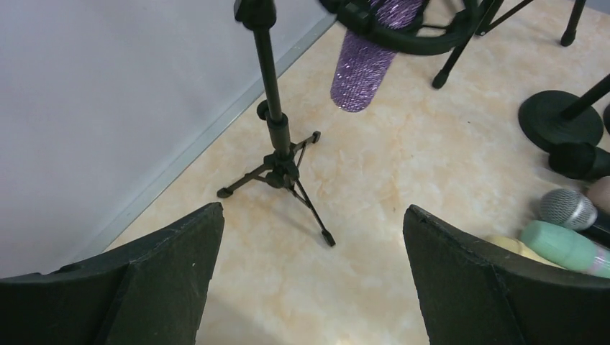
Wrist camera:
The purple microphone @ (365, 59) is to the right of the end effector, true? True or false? True
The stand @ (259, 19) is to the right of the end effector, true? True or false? False
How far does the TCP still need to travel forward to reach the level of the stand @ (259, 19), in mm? 92 mm
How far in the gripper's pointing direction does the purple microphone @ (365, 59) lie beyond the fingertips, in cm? 10.6 cm
